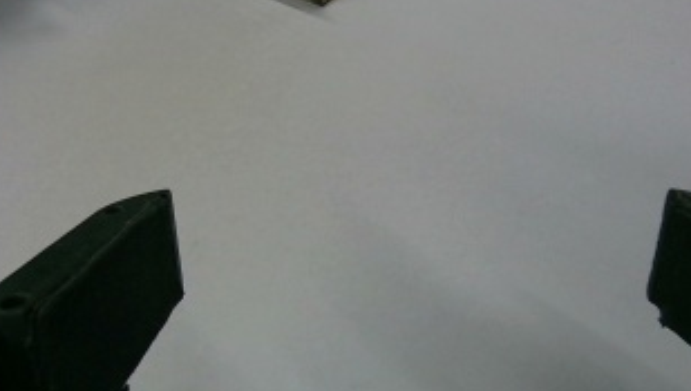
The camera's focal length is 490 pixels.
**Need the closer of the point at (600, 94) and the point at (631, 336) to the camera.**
the point at (631, 336)

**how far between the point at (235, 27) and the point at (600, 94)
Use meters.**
0.185 m

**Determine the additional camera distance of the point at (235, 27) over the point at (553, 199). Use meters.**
0.112 m

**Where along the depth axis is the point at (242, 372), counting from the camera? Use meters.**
0.141 m

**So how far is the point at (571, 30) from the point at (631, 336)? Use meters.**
0.130 m

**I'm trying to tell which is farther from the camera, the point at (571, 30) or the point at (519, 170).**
the point at (571, 30)

